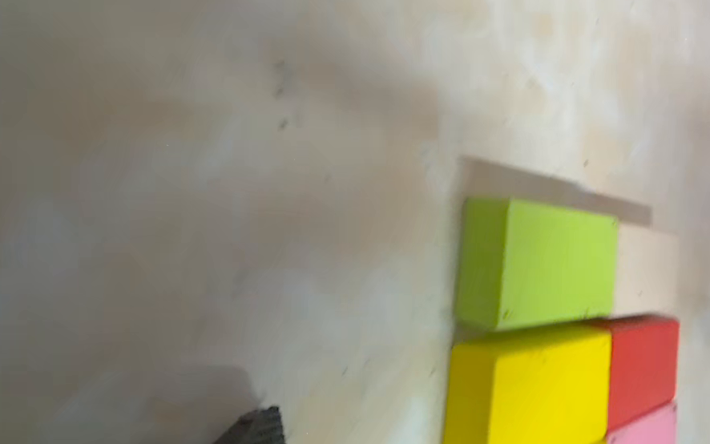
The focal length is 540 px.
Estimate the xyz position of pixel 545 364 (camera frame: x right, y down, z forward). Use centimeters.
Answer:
(5.0, 3.5, 13.8)

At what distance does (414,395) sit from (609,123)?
0.11 m

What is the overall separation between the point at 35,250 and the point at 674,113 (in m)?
0.23

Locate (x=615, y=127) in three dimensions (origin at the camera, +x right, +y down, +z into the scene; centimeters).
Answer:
(9.6, -3.2, 18.1)

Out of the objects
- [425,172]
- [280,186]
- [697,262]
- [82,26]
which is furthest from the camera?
[697,262]

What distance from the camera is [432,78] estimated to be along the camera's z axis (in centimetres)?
12.3

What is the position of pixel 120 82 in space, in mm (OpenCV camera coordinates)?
(-33, -20, 87)

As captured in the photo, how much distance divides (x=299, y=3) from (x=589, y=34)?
0.361 ft

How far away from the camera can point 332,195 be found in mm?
111

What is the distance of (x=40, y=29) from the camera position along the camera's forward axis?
0.267 feet

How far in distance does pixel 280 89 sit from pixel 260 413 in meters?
0.05

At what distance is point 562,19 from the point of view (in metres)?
0.15

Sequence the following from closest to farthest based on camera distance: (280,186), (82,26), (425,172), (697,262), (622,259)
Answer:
(82,26)
(280,186)
(425,172)
(622,259)
(697,262)

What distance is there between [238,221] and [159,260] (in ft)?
0.04

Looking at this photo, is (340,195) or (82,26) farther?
(340,195)

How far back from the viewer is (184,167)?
9.4cm

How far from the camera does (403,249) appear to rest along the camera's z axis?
123 mm

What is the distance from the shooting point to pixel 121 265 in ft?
0.30

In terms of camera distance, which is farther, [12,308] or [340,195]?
[340,195]

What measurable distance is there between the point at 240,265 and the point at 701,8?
0.25m

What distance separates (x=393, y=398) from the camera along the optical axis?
12.6cm

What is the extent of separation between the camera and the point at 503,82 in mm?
139

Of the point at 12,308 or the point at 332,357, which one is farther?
the point at 332,357
